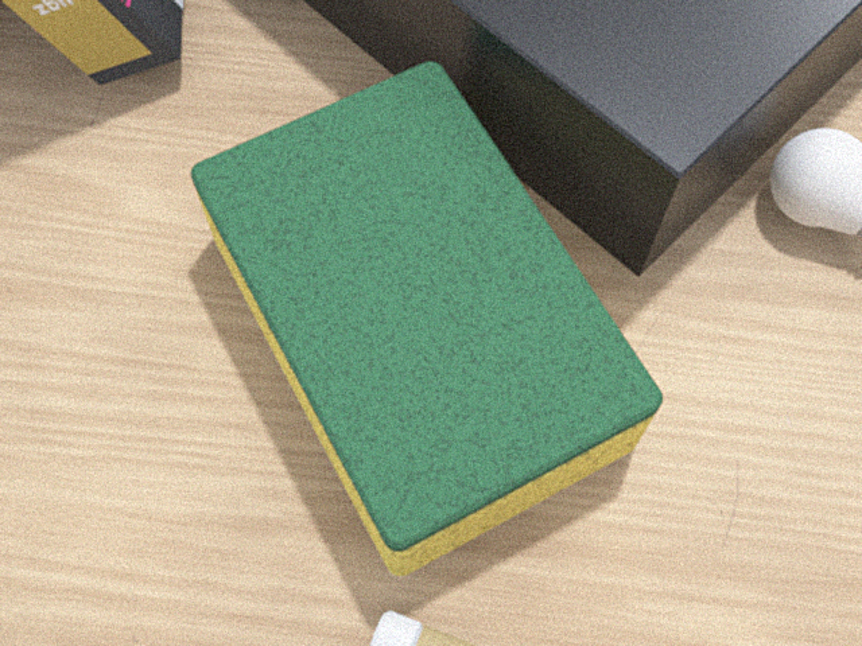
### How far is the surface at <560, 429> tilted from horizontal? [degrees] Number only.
0

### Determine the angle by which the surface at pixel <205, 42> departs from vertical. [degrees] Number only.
90

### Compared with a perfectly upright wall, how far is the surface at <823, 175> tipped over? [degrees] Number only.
56

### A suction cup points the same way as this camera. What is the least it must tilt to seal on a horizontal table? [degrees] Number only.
24

